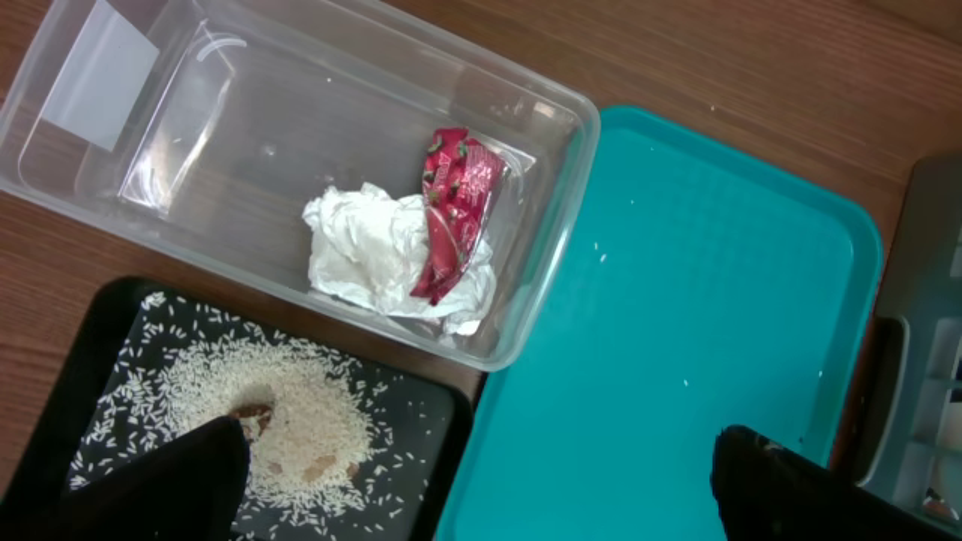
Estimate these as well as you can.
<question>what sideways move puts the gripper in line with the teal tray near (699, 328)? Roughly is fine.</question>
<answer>Right by 0.19 meters</answer>
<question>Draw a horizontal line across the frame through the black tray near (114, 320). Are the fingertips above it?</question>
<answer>No</answer>
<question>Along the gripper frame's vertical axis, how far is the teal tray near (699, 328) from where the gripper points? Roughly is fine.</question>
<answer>Down by 0.16 meters</answer>
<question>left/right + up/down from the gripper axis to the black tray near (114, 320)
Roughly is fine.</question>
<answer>Left by 0.27 meters, then down by 0.11 meters</answer>
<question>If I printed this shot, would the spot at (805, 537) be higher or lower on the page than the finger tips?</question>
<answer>Lower</answer>
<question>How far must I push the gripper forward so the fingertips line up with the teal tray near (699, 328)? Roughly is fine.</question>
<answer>0.28 meters</answer>
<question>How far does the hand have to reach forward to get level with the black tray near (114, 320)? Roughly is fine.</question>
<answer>0.23 meters</answer>
